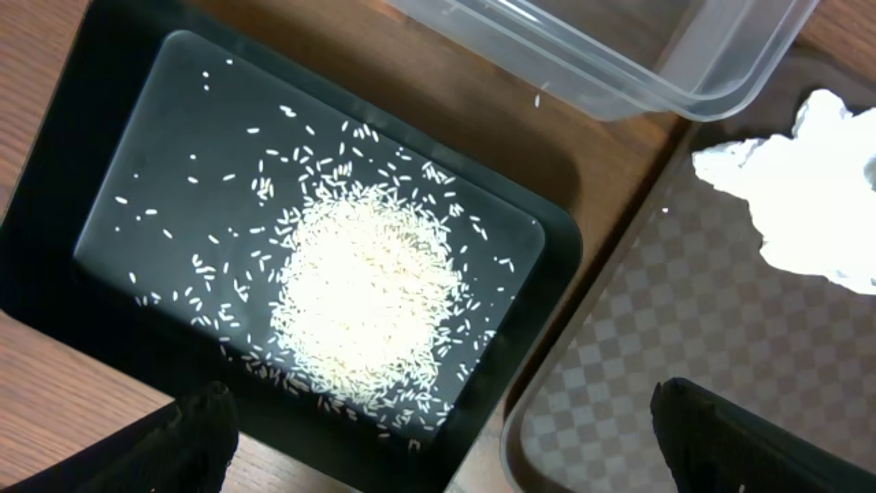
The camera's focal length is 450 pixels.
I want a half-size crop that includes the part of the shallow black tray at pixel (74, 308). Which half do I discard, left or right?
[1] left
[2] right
2
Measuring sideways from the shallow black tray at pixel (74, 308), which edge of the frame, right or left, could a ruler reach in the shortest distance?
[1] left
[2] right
1
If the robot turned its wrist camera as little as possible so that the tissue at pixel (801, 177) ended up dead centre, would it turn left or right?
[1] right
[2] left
1
